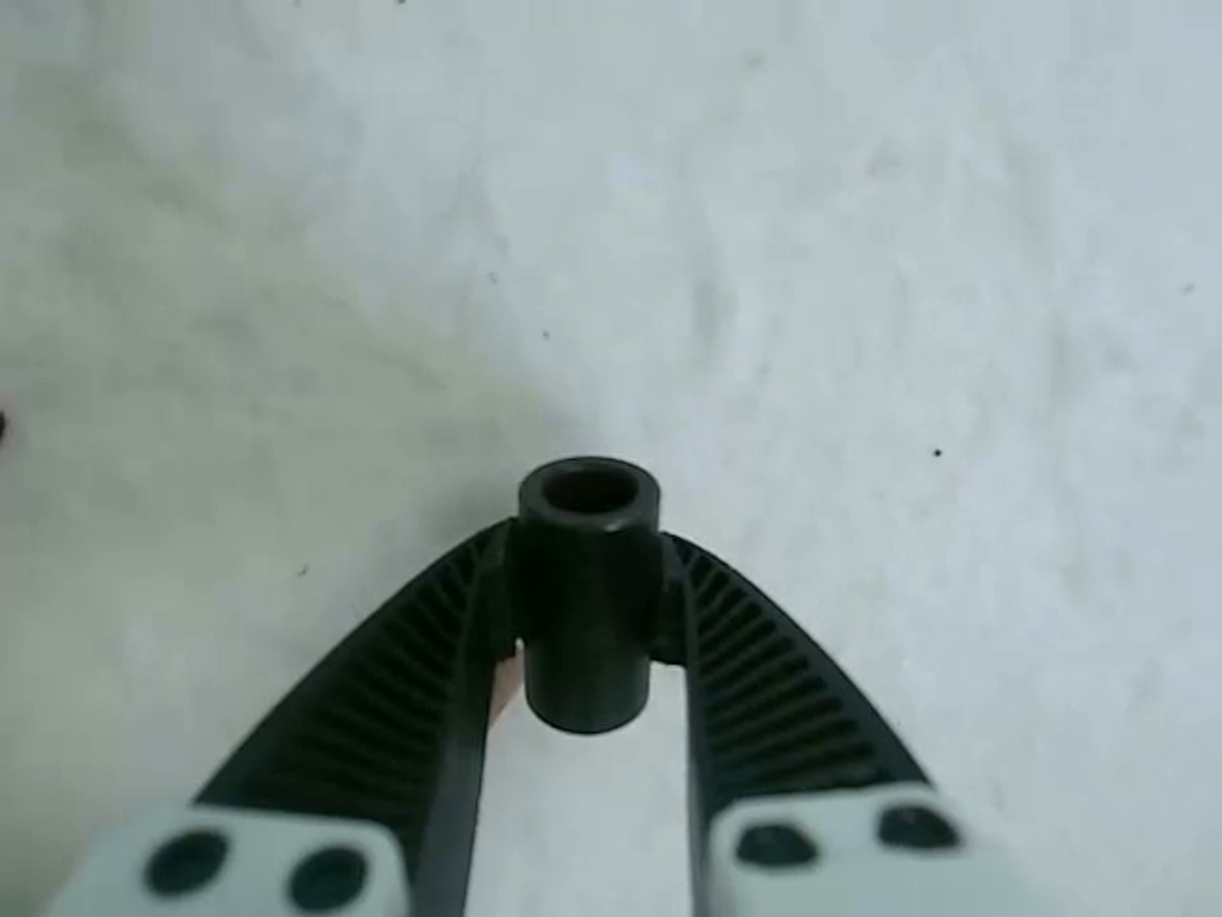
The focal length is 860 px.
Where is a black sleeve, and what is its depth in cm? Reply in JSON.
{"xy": [587, 610], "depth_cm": 11.7}
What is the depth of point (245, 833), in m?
0.075
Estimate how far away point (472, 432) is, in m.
0.141
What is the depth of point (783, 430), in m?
0.144
